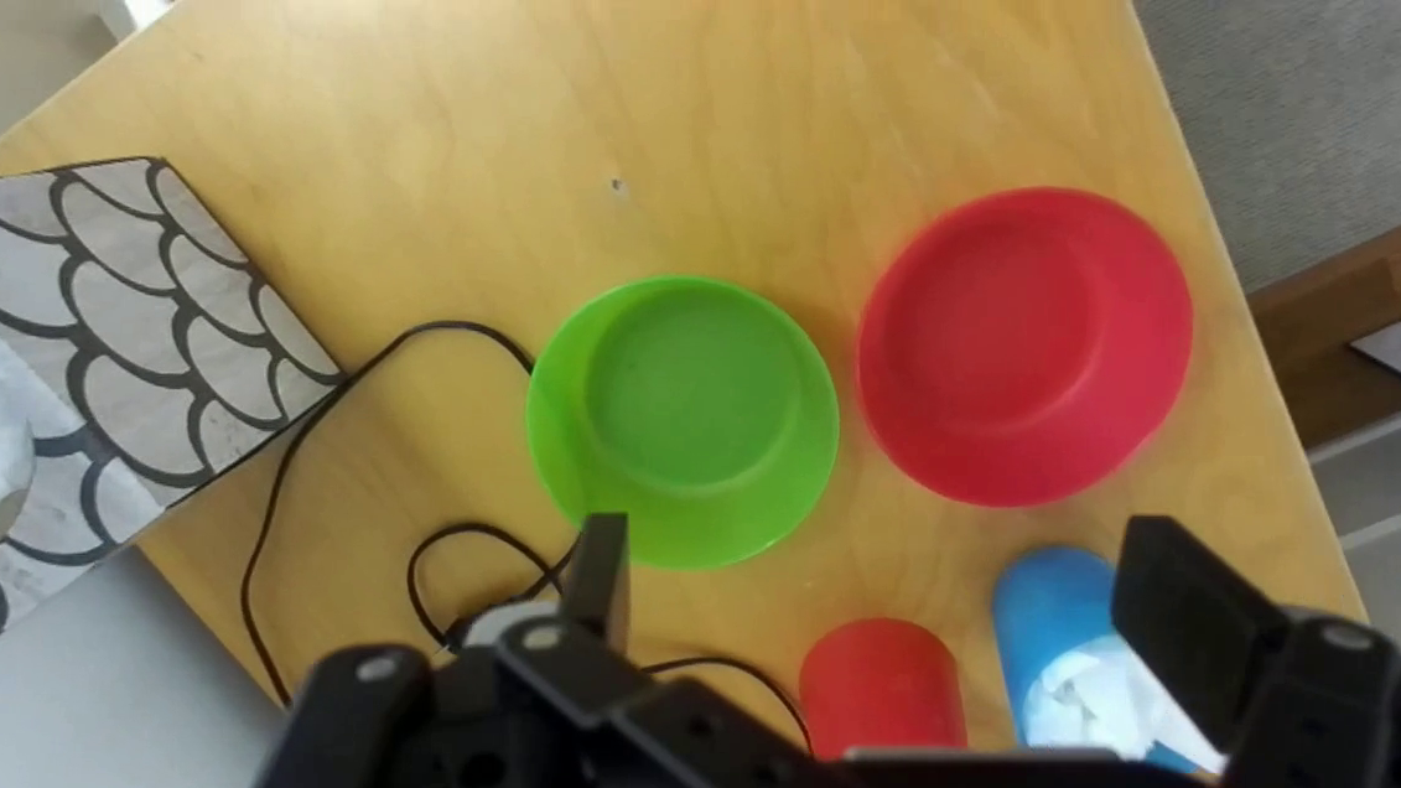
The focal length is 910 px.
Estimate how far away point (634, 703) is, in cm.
9.5
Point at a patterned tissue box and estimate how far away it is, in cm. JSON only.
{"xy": [120, 321], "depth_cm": 29.8}
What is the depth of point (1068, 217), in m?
0.328
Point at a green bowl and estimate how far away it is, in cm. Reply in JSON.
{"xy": [683, 421], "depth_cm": 39.0}
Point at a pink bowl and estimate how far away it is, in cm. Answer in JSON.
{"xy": [1020, 348], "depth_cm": 37.0}
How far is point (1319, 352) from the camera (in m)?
1.138
